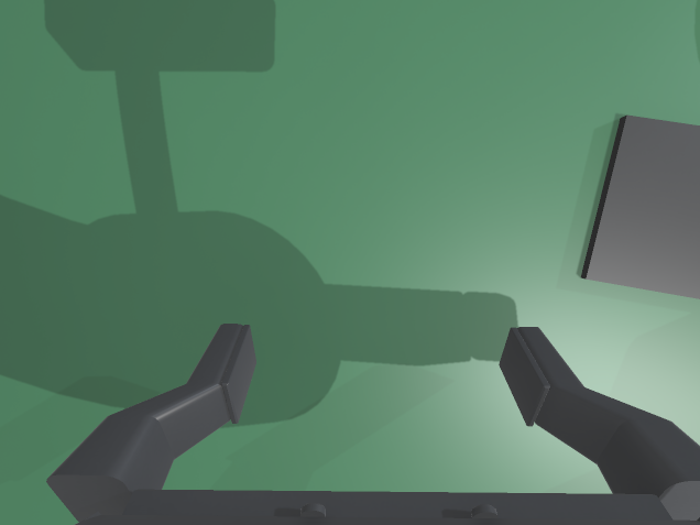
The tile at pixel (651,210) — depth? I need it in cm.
12.4

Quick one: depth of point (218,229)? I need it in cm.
14.1

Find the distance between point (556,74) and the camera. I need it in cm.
12.6

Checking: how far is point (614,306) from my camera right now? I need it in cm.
13.2

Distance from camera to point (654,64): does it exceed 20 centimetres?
Nope.

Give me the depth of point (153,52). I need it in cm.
13.6

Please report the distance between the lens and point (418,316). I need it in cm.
13.8

